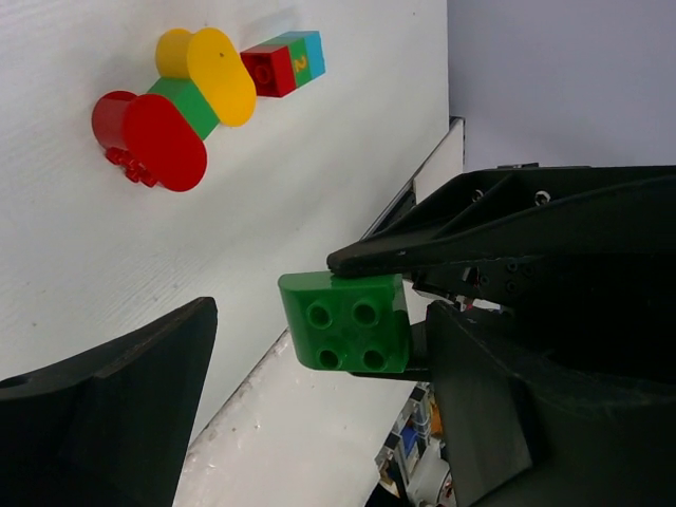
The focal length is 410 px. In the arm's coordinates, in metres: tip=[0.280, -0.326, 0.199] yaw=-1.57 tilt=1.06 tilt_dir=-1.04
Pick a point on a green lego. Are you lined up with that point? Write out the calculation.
Green lego: pixel (349, 324)
Going straight down, the gripper lands at: (318, 306)
Error right in the image ~ -0.007 m, after correcting for the viewing angle (in raw pixels, the point is right of the landing spot)
Error up in the image ~ 0.002 m
Image right, in the arm's axes = (cos(yaw), sin(yaw)) = (cos(-1.57), sin(-1.57)) = (0.001, -1.000)
Image up, in the arm's axes = (-sin(yaw), cos(yaw)) = (1.000, 0.001)
Move = error right * image right + error up * image up = -0.007 * (0.001, -1.000) + 0.002 * (1.000, 0.001) = (0.002, 0.007) m
Target = tip + move = (0.280, -0.326) + (0.002, 0.007) = (0.282, -0.319) m
Length of the move = sqrt(0.002**2 + 0.007**2) = 0.007 m
Lined up (within 0.02 m)? 0.007 < 0.02, so yes
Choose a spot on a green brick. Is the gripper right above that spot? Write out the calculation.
Green brick: pixel (182, 92)
Going straight down, the gripper lands at: (318, 306)
Error right in the image ~ 0.060 m, after correcting for the viewing angle (in raw pixels, the point is left of the landing spot)
Error up in the image ~ 0.068 m
Image right, in the arm's axes = (cos(yaw), sin(yaw)) = (cos(-1.57), sin(-1.57)) = (0.001, -1.000)
Image up, in the arm's axes = (-sin(yaw), cos(yaw)) = (1.000, 0.001)
Move = error right * image right + error up * image up = 0.060 * (0.001, -1.000) + 0.068 * (1.000, 0.001) = (0.068, -0.060) m
Target = tip + move = (0.280, -0.326) + (0.068, -0.060) = (0.348, -0.386) m
Length of the move = sqrt(0.068**2 + (-0.060)**2) = 0.091 m
Lined up (within 0.02 m)? 0.091 >= 0.02, so no
